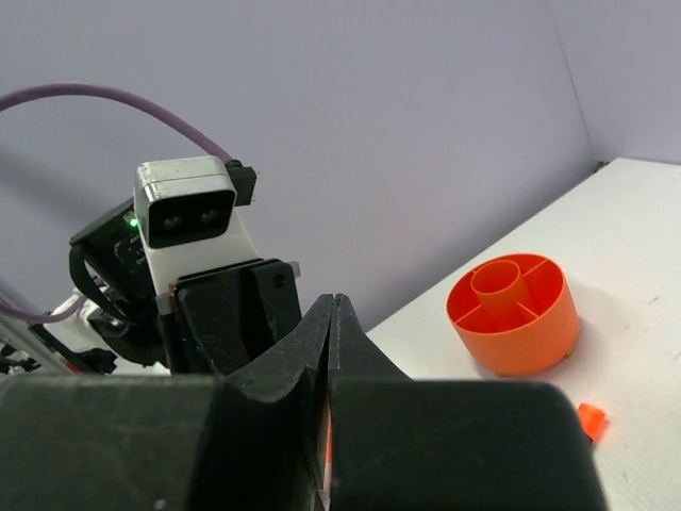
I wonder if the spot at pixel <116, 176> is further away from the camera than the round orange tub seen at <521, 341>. yes
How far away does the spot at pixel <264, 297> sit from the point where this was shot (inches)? 8.6 inches
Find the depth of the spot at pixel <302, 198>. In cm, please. 71.0 centimeters
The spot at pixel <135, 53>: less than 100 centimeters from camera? yes
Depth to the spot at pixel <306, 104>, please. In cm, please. 66.5 centimeters
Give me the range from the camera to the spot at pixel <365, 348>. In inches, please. 3.7 inches
